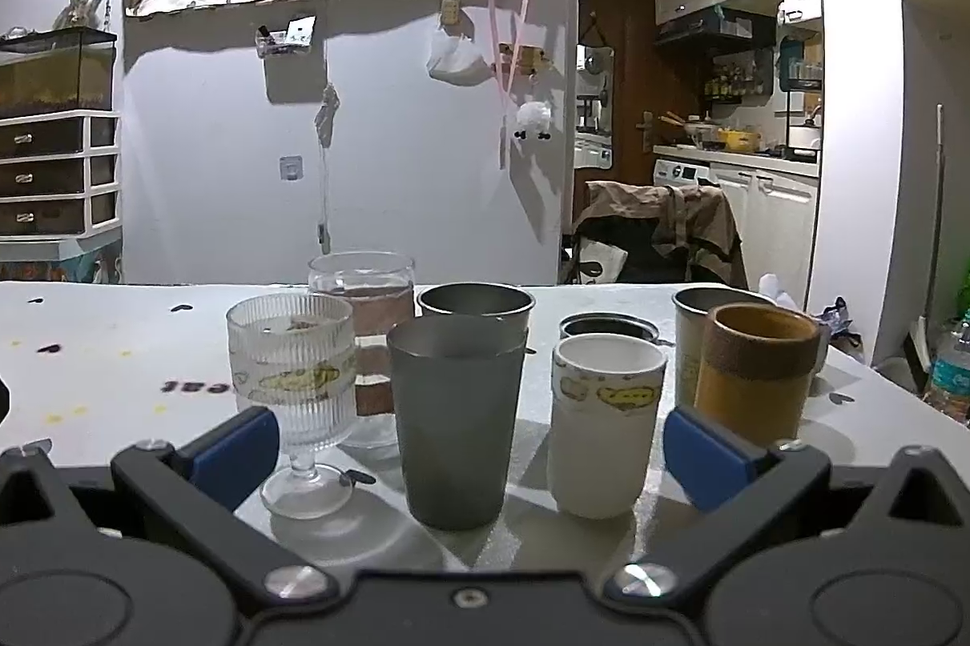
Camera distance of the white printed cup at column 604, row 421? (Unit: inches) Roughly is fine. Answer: Its depth is about 12 in.
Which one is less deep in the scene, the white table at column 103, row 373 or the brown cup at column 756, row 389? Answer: The brown cup is closest.
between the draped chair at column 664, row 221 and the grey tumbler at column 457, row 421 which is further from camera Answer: The farther one is the draped chair.
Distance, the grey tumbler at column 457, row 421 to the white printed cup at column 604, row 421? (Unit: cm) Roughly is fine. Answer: 8 cm
